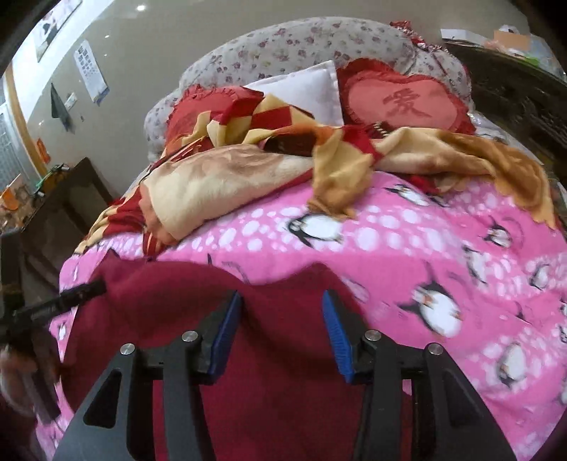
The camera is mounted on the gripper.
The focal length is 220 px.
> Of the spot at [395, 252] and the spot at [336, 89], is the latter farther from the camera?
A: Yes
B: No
A
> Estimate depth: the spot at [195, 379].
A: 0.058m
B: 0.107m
A
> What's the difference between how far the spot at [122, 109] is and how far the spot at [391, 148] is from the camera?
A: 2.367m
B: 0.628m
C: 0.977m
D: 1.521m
B
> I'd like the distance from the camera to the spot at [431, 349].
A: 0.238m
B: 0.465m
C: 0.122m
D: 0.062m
D
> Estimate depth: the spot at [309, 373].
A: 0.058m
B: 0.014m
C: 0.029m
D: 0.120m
D
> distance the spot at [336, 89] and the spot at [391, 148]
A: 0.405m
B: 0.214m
A
